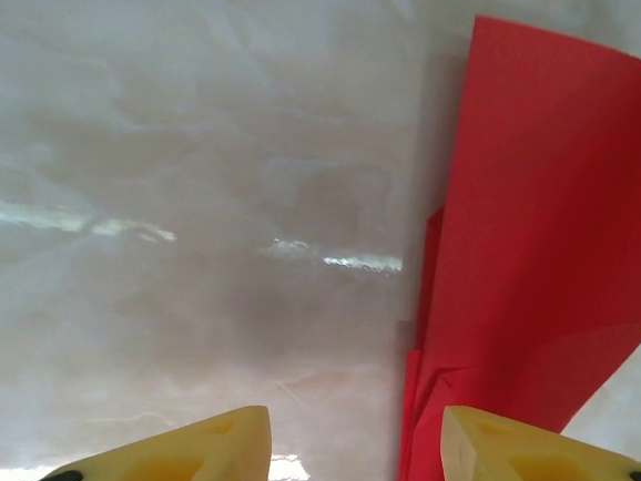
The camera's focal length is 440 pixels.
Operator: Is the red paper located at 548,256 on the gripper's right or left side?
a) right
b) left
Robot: a
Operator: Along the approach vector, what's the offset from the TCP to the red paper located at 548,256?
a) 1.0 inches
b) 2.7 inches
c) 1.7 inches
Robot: b
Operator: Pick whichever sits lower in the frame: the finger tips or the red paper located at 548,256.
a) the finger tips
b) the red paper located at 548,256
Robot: a
